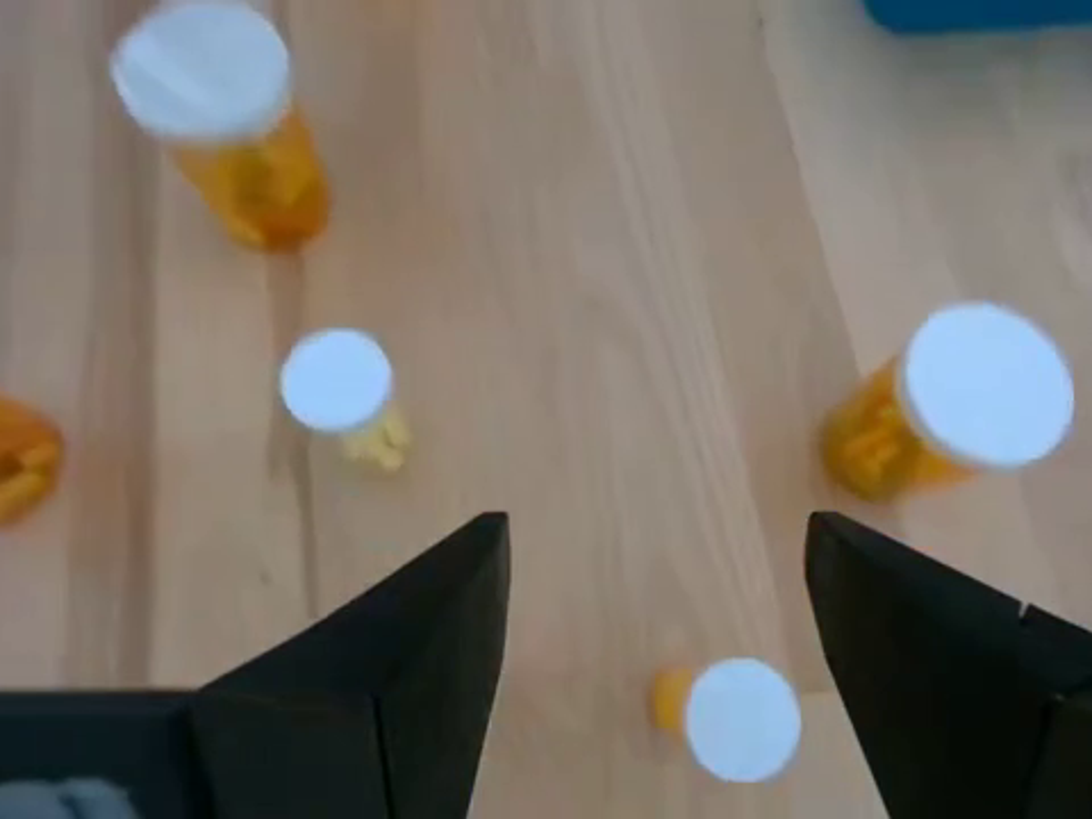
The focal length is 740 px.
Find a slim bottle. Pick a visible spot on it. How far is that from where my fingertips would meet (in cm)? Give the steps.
Where the fingertips would meet: pixel (658, 538), depth ≈ 10.9 cm
Slim bottle: pixel (201, 58), depth ≈ 19.8 cm
Forward = object depth - fingertip depth = 19.8 - 10.9 = 8.9 cm
Right of the fingertips ≈ -11.5 cm
Down from the fingertips ≈ -11.5 cm
Distance = √(forward² + right² + down²) = √(8.9² + (-11.5)² + (-11.5)²) = 18.5 cm
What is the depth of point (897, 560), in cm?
8.6
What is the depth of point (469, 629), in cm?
8.2
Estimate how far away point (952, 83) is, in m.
0.30
